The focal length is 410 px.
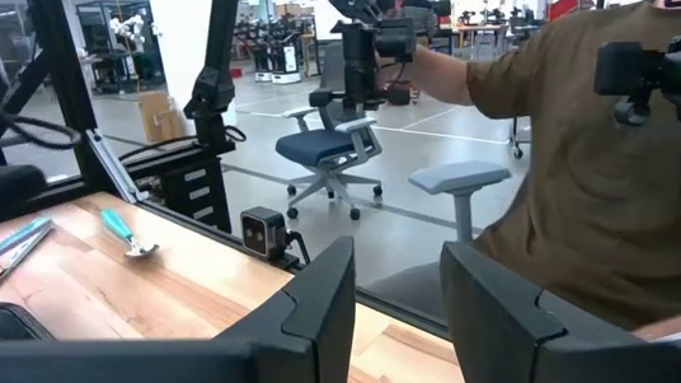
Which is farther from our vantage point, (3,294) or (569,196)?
(569,196)

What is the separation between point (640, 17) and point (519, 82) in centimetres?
16.4

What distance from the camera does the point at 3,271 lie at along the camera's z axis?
0.50m

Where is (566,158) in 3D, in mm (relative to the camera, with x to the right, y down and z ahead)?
(295, -43, 521)

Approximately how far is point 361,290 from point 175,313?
176 millimetres

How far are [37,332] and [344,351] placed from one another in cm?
38.3

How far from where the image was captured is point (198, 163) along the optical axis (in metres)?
0.88

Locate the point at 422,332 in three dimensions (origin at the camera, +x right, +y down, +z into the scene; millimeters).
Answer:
(69, 117, 341)

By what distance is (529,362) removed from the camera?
6.0 cm

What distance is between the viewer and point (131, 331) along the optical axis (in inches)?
14.84

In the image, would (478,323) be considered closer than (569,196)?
Yes

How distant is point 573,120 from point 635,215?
0.441ft

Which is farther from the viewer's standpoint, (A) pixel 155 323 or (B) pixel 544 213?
(B) pixel 544 213

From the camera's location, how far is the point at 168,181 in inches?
32.65

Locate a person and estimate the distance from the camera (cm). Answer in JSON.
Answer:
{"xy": [586, 141], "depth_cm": 49.2}

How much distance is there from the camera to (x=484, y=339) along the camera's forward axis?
0.08 m

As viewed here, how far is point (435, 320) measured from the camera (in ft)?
1.16

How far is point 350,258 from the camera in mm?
92
